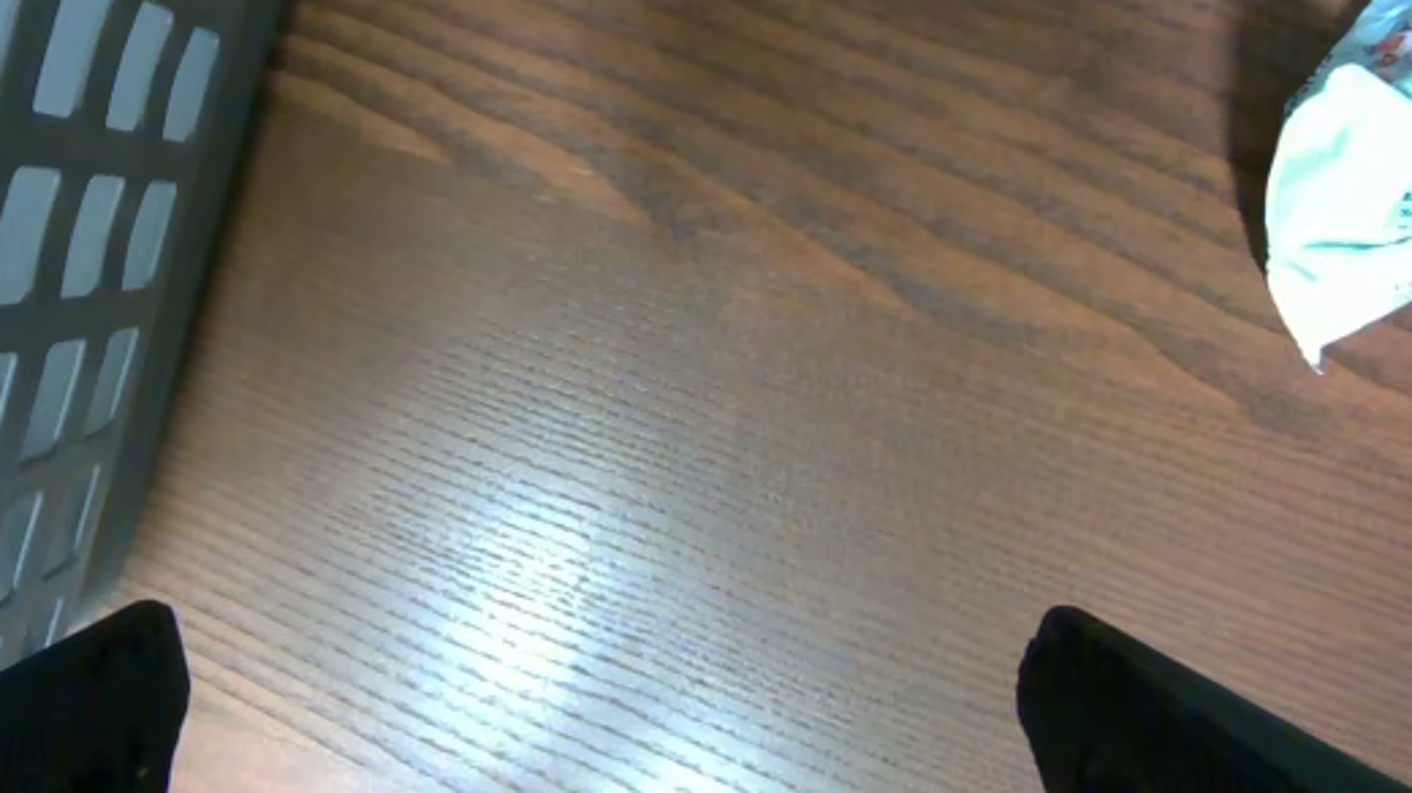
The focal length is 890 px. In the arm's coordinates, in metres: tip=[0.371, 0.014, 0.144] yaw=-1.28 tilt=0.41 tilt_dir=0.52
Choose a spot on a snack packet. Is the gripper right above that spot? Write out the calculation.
Snack packet: pixel (1364, 169)
Where the gripper would land: (648, 435)
Gap right in the image: about 0.160 m
Gap up in the image: about 0.069 m
Image right, in the arm's axes = (cos(yaw), sin(yaw)) = (cos(-1.28), sin(-1.28)) = (0.287, -0.958)
Image up, in the arm's axes = (-sin(yaw), cos(yaw)) = (0.958, 0.287)
Move = gap right * image right + gap up * image up = 0.160 * (0.287, -0.958) + 0.069 * (0.958, 0.287) = (0.112, -0.133) m
Goal = tip + move = (0.371, 0.014) + (0.112, -0.133) = (0.483, -0.119) m
Distance to move = sqrt(0.112^2 + (-0.133)^2) = 0.174 m
Lined up (within 0.02 m)? 0.174 >= 0.02, so no
